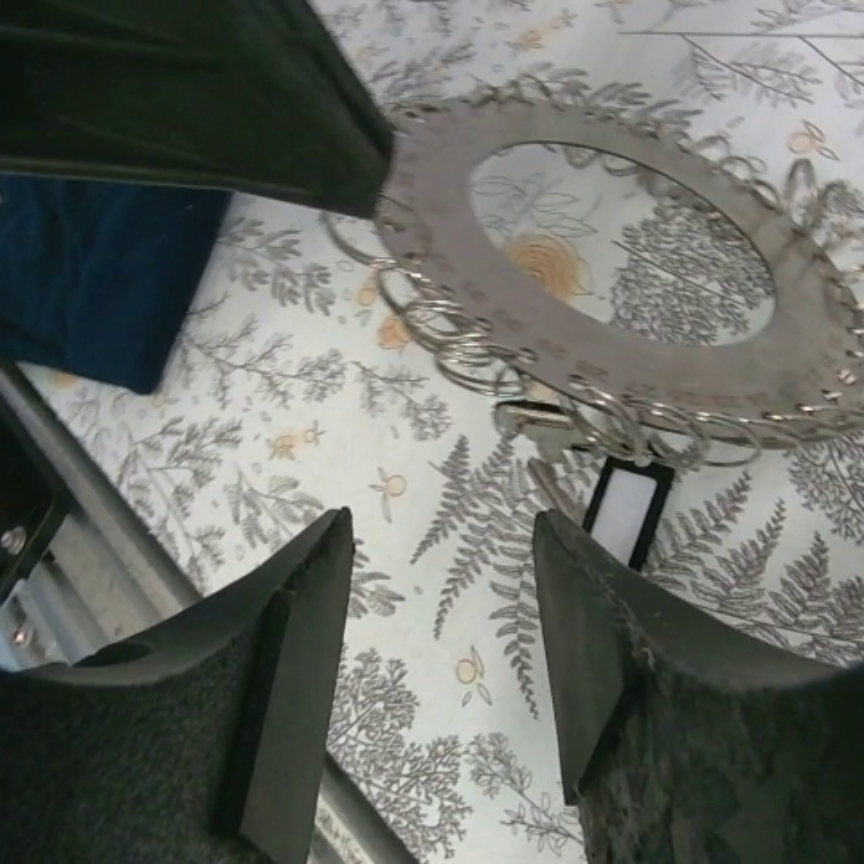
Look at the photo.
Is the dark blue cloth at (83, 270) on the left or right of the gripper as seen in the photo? left
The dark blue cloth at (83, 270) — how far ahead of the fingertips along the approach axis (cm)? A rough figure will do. 23
